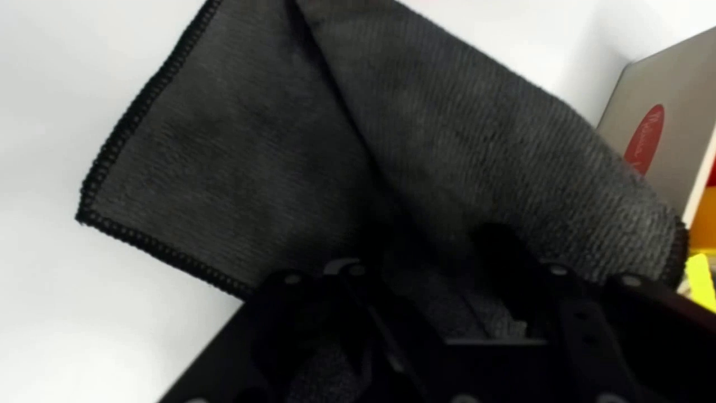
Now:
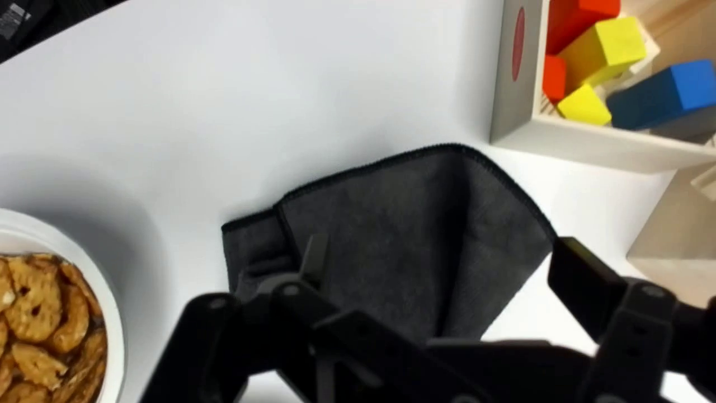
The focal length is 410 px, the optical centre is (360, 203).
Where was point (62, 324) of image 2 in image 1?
out of view
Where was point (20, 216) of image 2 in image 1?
out of view
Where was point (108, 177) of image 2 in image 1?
out of view
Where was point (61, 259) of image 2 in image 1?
out of view
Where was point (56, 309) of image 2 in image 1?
out of view
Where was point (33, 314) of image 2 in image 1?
out of view
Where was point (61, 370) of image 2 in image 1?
out of view
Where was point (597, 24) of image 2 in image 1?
out of view
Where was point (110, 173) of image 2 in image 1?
out of view
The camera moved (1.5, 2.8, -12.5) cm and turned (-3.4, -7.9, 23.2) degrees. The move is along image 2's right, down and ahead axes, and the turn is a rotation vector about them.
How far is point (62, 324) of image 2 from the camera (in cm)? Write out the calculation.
In image 1: out of view, so can't triangulate
Estimated depth ≈ 22.9 cm
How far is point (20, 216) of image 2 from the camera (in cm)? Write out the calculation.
In image 1: out of view, so can't triangulate
Estimated depth ≈ 20.9 cm
